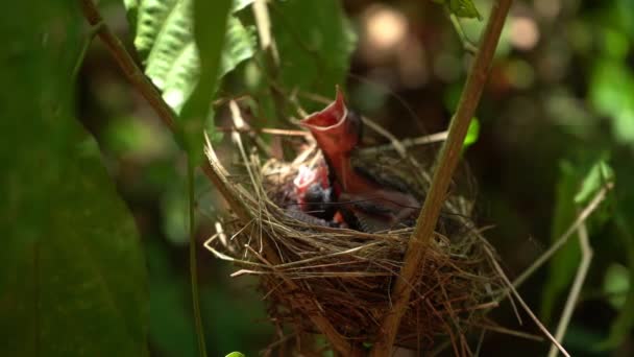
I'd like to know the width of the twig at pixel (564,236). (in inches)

About 0.1in

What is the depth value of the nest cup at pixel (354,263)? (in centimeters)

About 43.5cm

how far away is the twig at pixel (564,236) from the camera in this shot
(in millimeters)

About 499mm

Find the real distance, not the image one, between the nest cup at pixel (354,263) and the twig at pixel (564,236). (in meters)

About 0.103m

